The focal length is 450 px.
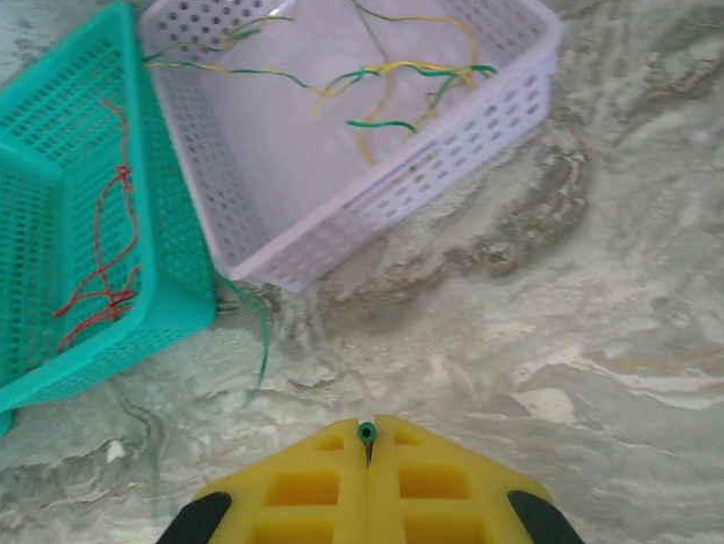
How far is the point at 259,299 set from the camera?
1.247 ft

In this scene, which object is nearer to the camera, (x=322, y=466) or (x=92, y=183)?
(x=322, y=466)

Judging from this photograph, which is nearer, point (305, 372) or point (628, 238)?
point (628, 238)

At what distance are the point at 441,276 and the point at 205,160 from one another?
0.217 meters

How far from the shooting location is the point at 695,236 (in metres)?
0.260

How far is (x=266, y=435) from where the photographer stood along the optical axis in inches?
13.30

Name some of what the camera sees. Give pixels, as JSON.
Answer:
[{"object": "loose green strand", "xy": [266, 344]}, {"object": "green cable", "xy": [366, 433]}]

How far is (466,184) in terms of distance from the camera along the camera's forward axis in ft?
1.090

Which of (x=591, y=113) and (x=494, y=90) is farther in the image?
(x=591, y=113)

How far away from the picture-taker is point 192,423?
1.214 feet

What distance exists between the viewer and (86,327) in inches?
17.26

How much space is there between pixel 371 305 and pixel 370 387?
59 mm

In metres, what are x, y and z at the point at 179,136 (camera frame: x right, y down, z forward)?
(-0.148, -0.110, 0.363)

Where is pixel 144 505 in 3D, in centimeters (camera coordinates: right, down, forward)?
(-17.9, 19.1, 36.5)

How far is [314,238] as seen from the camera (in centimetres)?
29.8

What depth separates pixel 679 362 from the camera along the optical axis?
0.245m

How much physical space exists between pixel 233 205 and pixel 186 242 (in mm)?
50

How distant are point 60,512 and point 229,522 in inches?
18.31
